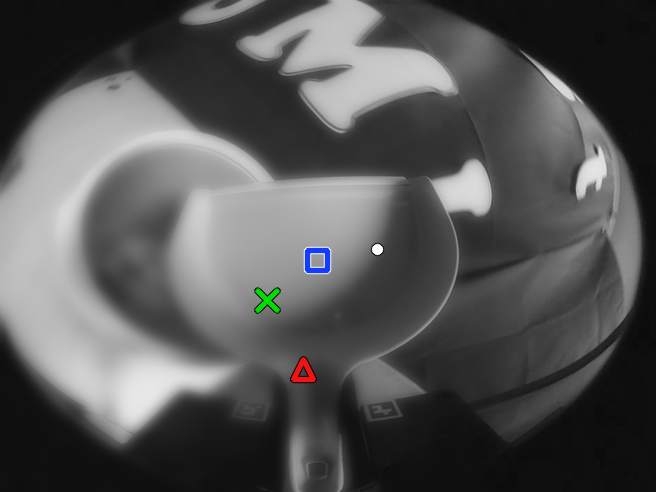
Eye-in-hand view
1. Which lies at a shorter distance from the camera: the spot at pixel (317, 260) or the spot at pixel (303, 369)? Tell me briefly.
The spot at pixel (303, 369) is nearer.
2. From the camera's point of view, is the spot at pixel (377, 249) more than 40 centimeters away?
no
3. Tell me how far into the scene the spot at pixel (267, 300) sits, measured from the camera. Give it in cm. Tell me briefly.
The depth is 14.8 centimeters.
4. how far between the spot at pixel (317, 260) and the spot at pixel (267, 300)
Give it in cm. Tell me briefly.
About 4.9 centimeters, straight-line.
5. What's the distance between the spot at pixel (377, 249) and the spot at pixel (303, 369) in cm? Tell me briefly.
Around 10.6 centimeters.
